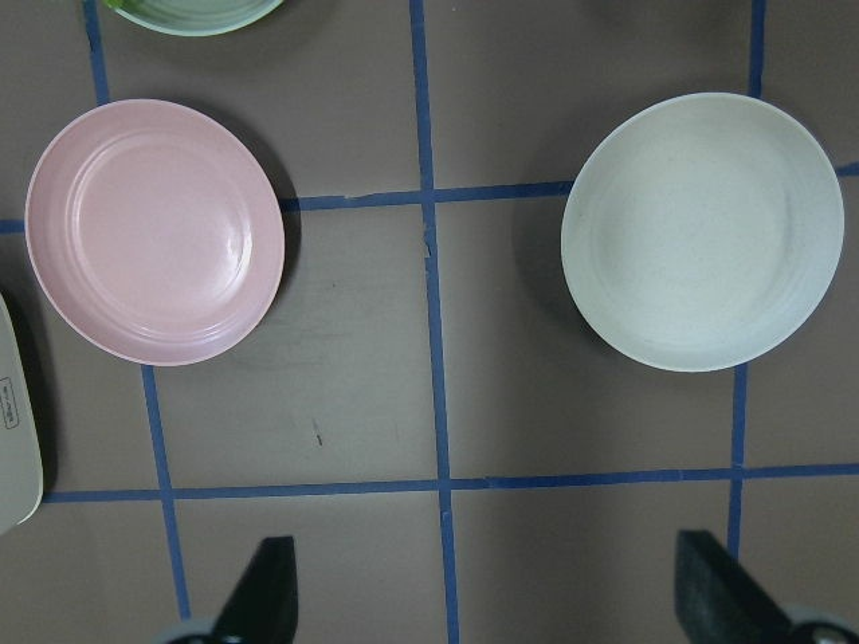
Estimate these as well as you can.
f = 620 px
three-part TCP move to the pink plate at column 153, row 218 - Left: 23 centimetres, up: 10 centimetres, forward: 34 centimetres.
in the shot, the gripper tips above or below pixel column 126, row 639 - Above.
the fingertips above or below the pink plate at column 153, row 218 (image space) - Below.
